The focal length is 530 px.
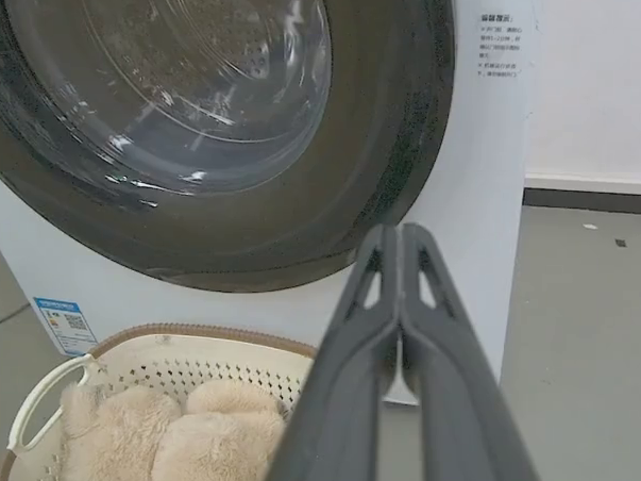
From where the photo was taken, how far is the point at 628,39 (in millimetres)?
762

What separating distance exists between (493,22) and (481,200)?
152 millimetres

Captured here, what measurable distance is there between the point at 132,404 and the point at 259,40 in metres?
0.397

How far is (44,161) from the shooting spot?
540 mm

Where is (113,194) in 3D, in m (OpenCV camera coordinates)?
(-0.205, -0.047, 0.544)

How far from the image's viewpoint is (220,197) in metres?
0.519

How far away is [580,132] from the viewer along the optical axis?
87.5 cm

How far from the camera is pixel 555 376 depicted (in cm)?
68.4

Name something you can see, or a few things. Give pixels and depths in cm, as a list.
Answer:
- door (157, 34): 49.3 cm

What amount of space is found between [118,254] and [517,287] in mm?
592

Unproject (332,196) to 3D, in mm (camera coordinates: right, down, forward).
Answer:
(10, -38, 452)

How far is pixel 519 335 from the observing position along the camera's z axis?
746mm

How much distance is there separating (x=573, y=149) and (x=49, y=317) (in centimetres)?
87.7

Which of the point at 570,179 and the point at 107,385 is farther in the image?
the point at 570,179

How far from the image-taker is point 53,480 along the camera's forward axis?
1.816ft

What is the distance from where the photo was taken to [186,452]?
0.532 meters

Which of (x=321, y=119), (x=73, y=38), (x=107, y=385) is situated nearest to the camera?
(x=321, y=119)

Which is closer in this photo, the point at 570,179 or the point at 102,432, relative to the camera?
the point at 102,432
